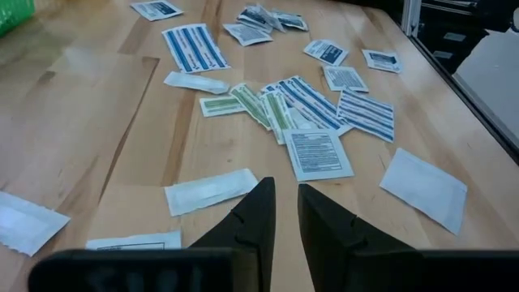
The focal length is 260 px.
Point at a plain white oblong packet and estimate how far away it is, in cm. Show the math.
Pixel: (177, 79)
Endpoints: (166, 77), (228, 88)
Size in pixels = √((228 - 166)² + (88 - 77)²) = 63 px
Actual size ≈ 6.0 cm
Depth = focal length × actual size / size in pixels = 260 × 6.0 / 63 = 24.8 cm
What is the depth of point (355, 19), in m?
0.447
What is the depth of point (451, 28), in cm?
53.9
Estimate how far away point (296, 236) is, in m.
0.167
